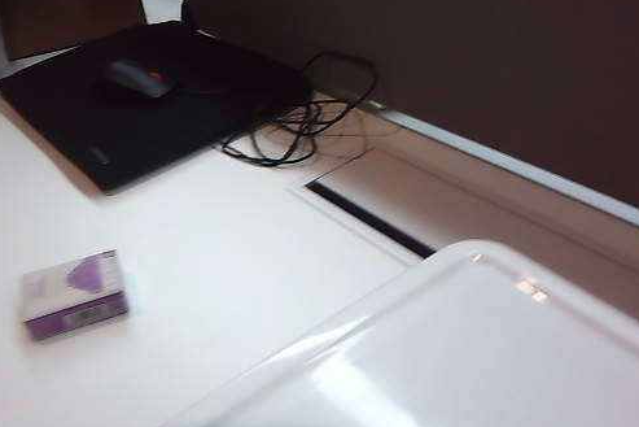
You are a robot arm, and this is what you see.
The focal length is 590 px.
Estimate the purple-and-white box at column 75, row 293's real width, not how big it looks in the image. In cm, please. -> 7.6
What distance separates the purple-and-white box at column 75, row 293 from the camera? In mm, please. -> 448
